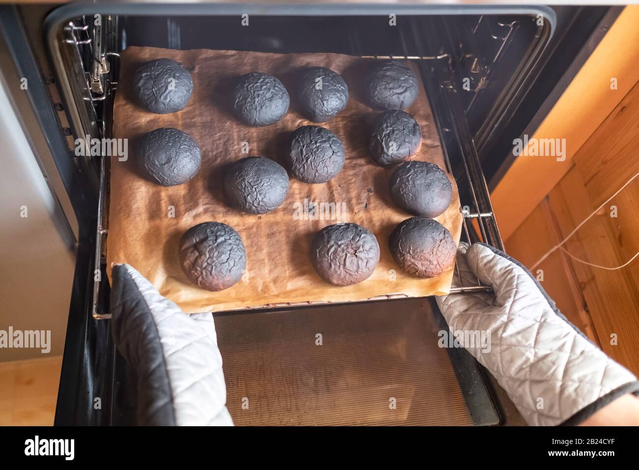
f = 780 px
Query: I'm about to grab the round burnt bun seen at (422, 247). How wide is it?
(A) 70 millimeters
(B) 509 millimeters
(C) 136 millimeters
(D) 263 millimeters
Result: (A)
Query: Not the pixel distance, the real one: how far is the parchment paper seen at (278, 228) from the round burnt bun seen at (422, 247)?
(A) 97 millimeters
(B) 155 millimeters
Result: (B)
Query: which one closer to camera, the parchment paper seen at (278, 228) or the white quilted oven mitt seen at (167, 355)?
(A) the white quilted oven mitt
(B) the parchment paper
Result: (A)
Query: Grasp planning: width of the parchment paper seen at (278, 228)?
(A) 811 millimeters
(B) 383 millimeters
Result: (B)
